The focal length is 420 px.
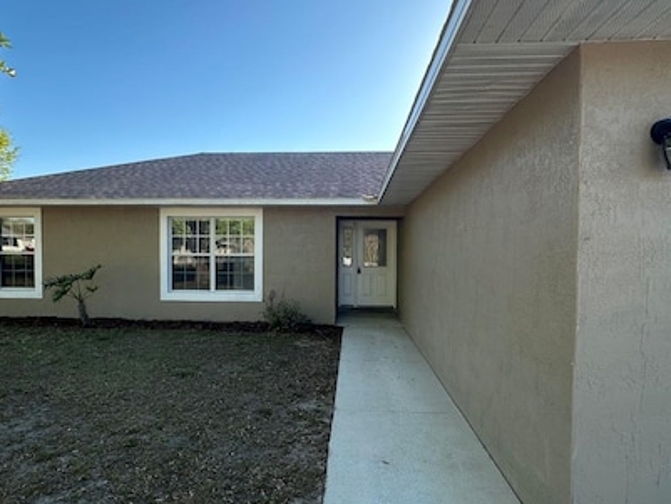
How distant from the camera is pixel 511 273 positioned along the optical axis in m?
3.04

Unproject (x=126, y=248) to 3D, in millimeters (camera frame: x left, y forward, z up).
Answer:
(4517, 8922, 55)

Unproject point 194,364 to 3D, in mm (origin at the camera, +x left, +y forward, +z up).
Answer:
(2016, 5868, -1611)

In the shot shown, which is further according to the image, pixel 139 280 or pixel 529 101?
pixel 139 280

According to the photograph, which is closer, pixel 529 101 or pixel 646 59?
pixel 646 59

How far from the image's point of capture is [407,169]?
207 inches

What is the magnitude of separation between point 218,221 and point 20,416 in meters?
5.55

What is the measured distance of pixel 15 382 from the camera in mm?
4910

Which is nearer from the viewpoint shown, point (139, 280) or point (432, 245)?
point (432, 245)

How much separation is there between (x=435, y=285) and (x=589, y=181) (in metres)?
3.75

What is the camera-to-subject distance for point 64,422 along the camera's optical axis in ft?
12.4

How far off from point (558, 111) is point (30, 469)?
421cm

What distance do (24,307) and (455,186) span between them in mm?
9462

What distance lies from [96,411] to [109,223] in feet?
19.2

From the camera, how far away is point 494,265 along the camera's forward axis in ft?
11.2

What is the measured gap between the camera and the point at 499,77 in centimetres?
259

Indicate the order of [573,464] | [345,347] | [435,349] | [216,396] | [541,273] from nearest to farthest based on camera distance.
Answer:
[573,464] < [541,273] < [216,396] < [435,349] < [345,347]

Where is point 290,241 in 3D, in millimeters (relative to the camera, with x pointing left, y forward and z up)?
(966, 8816, 192)

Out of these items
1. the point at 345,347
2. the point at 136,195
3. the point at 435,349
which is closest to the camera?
the point at 435,349

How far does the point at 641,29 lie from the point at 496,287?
6.16 feet

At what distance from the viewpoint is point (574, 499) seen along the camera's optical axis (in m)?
2.10

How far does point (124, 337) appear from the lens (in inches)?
298

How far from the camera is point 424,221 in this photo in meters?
6.94
